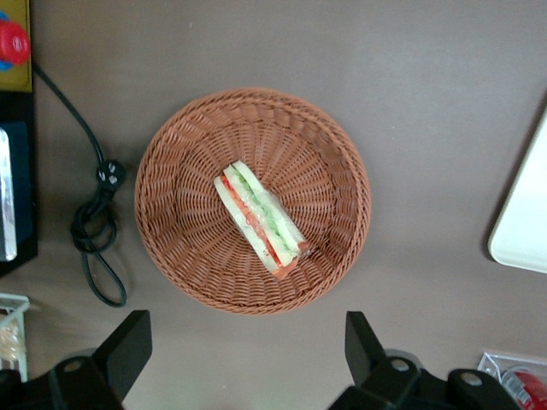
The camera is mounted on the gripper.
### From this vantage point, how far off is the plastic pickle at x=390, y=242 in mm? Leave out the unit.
Not visible.

### I want to know how far the basket at x=188, y=218 is from pixel x=447, y=334. In mm, please. Leave out the unit.
444

### Give the pixel coordinates of the sandwich.
x=261, y=218

